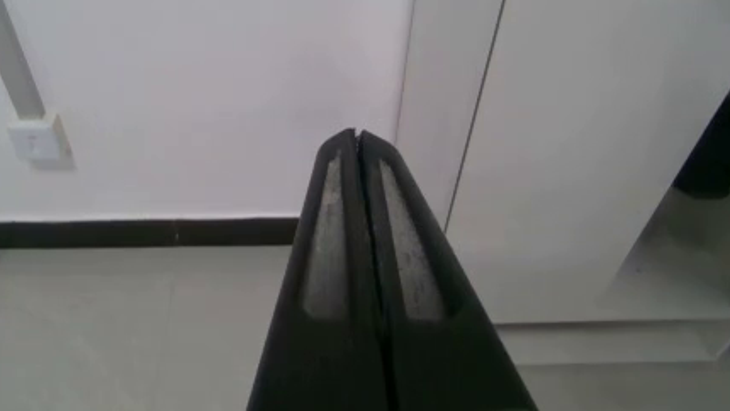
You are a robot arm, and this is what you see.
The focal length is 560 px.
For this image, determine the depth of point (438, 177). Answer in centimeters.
67.9

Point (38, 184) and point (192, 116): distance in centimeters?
32.0

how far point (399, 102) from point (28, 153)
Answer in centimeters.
60.9

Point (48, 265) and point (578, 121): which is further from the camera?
point (48, 265)

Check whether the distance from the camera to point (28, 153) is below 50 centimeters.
No.

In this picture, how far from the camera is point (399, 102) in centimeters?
89.4

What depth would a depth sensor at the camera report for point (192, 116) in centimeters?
86.3

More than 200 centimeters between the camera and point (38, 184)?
No.

